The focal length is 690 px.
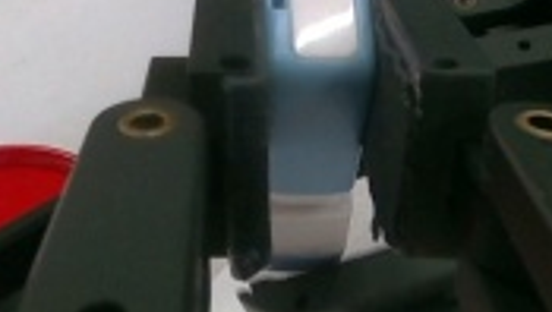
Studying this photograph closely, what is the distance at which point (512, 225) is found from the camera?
7.3cm

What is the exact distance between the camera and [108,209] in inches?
2.56

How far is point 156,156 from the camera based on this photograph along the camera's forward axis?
7.2cm

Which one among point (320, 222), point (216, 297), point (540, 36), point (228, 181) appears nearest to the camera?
point (228, 181)

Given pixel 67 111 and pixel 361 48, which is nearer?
pixel 361 48

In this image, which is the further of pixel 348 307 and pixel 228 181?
pixel 348 307

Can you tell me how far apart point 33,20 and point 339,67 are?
0.218 meters

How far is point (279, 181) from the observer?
0.109 metres

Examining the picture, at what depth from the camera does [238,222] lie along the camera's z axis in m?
0.089

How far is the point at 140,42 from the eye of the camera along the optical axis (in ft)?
0.936

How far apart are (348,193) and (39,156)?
0.442ft

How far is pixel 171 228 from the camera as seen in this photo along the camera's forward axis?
0.207 feet

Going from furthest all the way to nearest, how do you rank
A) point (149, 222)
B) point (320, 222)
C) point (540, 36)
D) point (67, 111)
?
point (67, 111) > point (540, 36) > point (320, 222) > point (149, 222)

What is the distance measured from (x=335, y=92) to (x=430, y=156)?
0.059 ft

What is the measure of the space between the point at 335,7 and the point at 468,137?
2.9 centimetres

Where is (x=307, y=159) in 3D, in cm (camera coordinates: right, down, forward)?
(0.5, 0.0, 10.6)

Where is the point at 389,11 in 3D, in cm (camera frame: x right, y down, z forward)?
(1.6, -2.1, 9.6)

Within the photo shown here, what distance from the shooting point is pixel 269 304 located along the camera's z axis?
12.6 cm

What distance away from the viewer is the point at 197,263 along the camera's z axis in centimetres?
6.1

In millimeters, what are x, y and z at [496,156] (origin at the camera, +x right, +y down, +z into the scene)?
(24, 0, 76)

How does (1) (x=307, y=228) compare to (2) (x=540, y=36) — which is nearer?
(1) (x=307, y=228)

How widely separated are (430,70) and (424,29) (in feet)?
0.038
